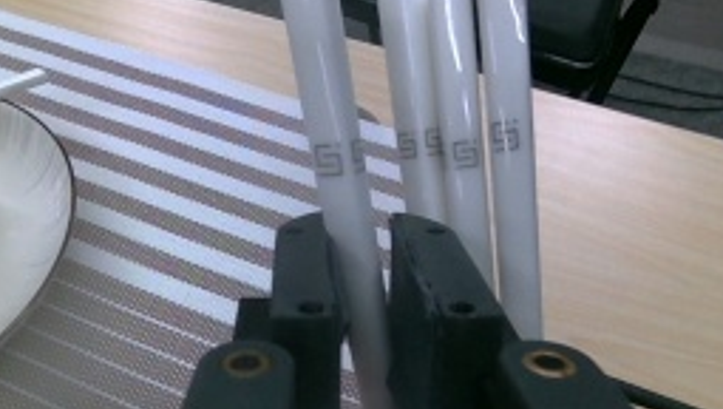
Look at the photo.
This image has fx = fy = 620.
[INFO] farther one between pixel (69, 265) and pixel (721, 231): pixel (721, 231)
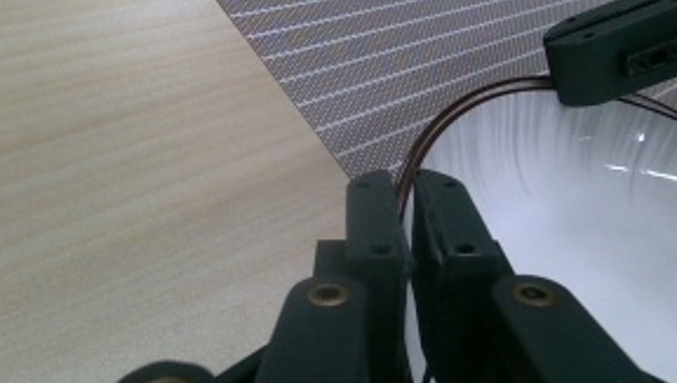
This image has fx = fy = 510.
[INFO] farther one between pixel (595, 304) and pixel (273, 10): pixel (273, 10)
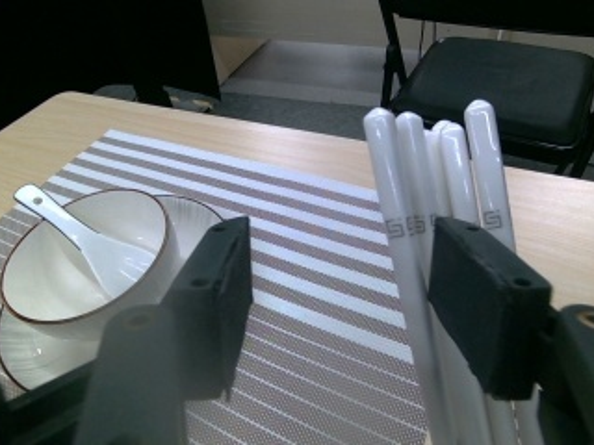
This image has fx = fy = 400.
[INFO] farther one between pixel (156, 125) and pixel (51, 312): pixel (156, 125)
